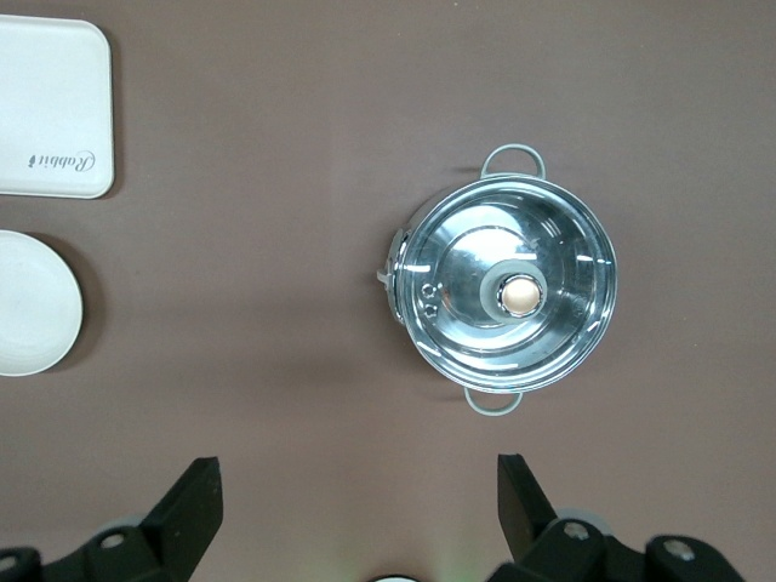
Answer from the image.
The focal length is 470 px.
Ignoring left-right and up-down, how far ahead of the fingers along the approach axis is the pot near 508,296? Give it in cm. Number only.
30.3
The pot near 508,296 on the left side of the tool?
No
